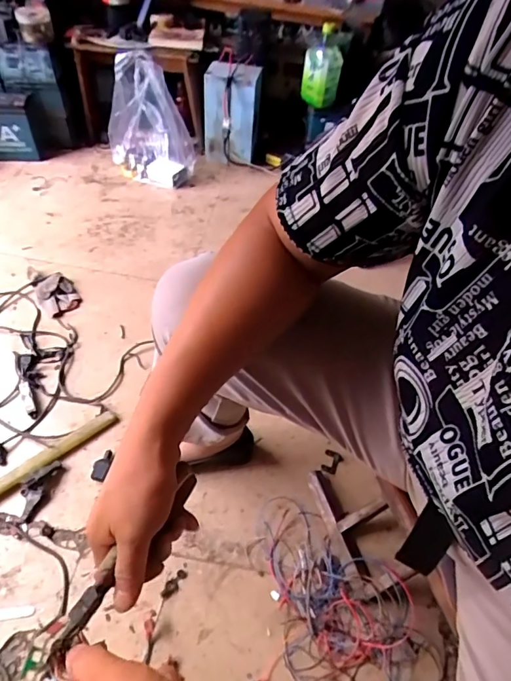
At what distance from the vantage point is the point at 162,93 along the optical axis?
49.81 inches

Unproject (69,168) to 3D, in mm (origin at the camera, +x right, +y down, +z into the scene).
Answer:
(-582, -539, 1419)

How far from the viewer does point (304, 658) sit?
65.9 centimetres

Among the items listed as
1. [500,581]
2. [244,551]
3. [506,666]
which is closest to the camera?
[500,581]

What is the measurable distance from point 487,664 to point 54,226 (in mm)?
1281

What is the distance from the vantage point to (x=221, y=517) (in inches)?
30.86

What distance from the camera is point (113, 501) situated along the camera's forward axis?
12.82 inches

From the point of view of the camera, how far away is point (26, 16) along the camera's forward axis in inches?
49.76

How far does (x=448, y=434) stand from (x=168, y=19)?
64.87 inches

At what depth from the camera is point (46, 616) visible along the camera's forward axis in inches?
26.59

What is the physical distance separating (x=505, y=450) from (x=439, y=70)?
7.99 inches

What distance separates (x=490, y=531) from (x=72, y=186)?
1.426 m

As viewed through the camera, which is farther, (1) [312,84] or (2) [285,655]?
(1) [312,84]

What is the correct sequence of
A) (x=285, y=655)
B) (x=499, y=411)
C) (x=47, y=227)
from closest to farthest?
(x=499, y=411), (x=285, y=655), (x=47, y=227)

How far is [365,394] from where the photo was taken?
47.7 centimetres

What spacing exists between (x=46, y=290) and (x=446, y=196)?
3.279ft

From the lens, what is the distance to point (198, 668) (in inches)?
25.42

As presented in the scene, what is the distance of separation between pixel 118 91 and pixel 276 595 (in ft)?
4.291

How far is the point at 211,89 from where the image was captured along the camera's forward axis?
136.4cm

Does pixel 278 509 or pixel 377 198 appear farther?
pixel 278 509

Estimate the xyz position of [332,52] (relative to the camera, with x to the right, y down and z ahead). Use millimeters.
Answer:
(223, -835, 1311)

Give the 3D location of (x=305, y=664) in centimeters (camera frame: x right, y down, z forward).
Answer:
(7.2, 46.8, 65.4)

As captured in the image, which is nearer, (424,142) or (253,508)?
(424,142)
